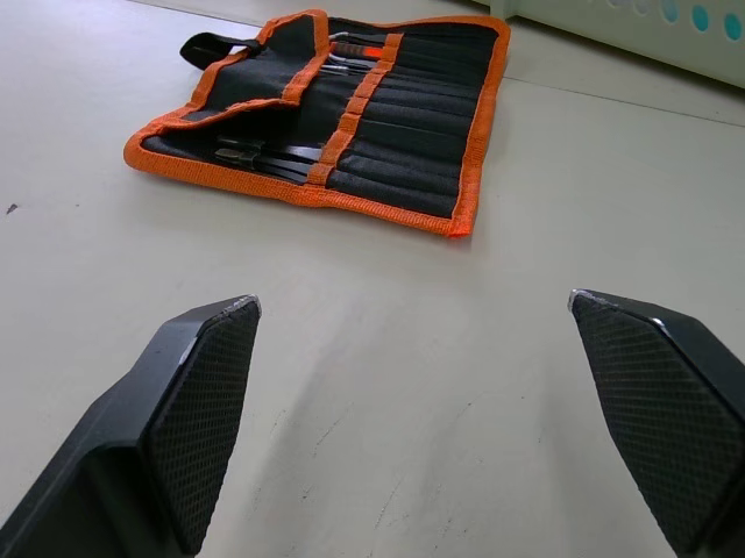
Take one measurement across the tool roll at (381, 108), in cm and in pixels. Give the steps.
True size ≈ 14.9 cm
Edges: (204, 72), (490, 131)
Size in the image = sqrt((490 - 204)^2 + (131 - 72)^2) = 292 px
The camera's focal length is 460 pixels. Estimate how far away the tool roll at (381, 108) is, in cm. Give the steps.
Depth = focal length * true size / size in the image = 460 * 14.9 / 292 = 23.5 cm
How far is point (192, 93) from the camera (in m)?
0.235
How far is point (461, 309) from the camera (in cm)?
15.1
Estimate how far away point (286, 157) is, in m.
0.196
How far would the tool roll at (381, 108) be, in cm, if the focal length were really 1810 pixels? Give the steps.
Depth = focal length * true size / size in the image = 1810 * 14.9 / 292 = 92.4 cm
